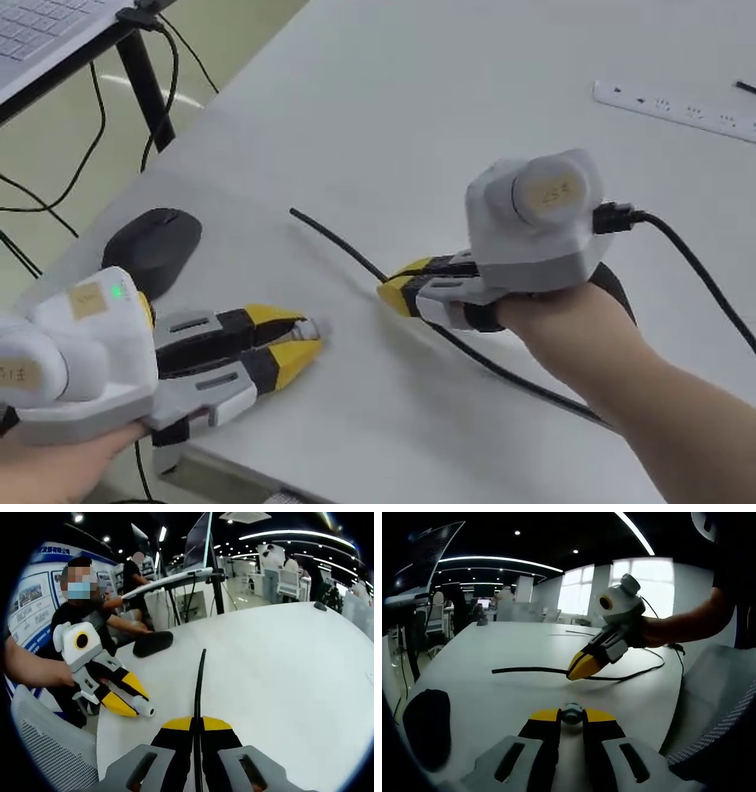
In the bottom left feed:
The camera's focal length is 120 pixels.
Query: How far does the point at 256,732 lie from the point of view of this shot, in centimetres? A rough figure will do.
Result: 10 centimetres.
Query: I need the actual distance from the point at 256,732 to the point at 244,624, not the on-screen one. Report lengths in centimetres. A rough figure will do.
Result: 26 centimetres.
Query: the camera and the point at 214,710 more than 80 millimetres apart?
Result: Yes.
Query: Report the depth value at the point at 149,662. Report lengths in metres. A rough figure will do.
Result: 0.24 metres.
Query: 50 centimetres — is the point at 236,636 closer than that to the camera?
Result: Yes.
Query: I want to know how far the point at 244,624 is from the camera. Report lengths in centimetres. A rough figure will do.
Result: 30 centimetres.
